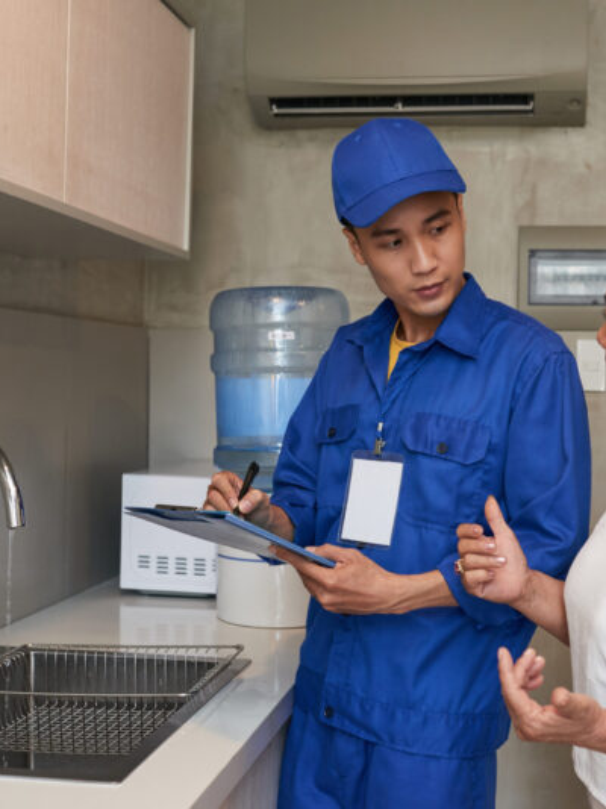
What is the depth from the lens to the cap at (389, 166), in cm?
157.0
